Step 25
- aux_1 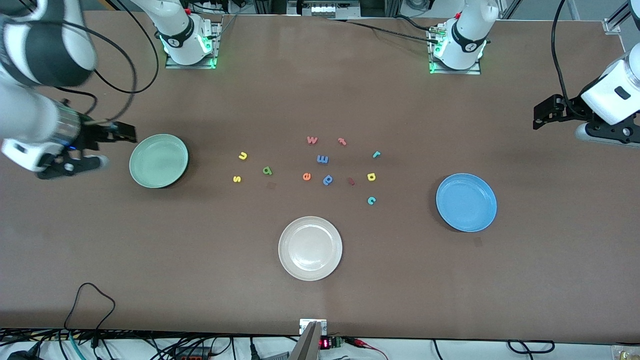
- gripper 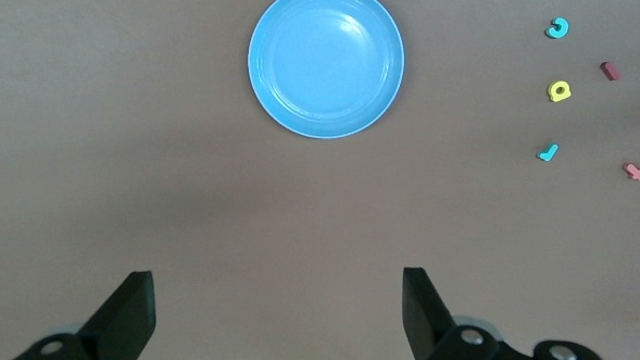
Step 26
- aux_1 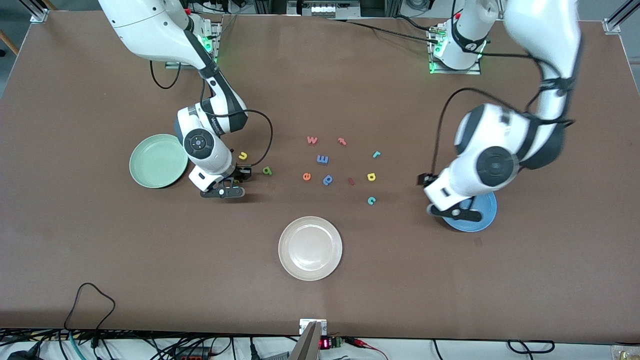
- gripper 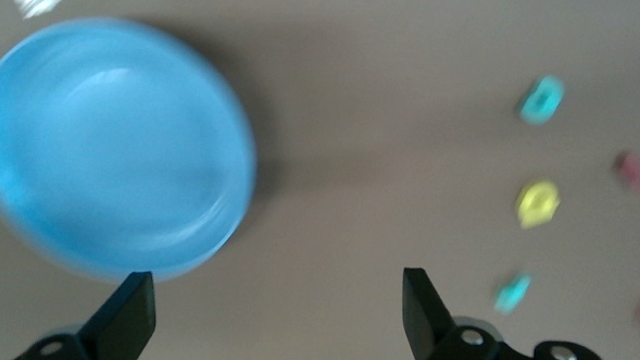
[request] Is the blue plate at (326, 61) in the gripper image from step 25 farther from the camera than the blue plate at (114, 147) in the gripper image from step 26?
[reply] Yes.
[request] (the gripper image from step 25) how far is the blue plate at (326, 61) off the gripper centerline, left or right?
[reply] Right: 1.3 in.
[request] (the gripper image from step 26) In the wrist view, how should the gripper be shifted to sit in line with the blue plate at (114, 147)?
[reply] Left: 5.3 in / up: 1.1 in.
